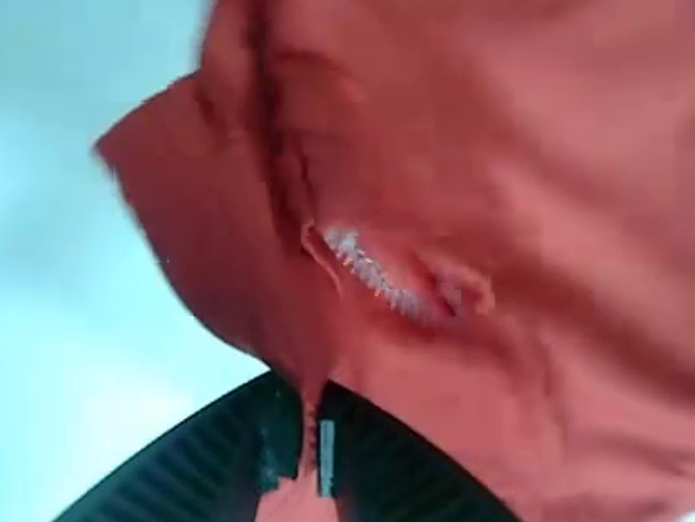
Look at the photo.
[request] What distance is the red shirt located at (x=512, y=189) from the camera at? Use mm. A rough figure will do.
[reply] ~167 mm.
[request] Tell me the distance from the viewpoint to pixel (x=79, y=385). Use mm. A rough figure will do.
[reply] ~189 mm.
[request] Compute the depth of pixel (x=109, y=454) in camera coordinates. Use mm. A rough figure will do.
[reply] ~197 mm.
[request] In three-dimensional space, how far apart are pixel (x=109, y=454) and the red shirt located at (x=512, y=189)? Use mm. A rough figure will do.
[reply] ~123 mm.
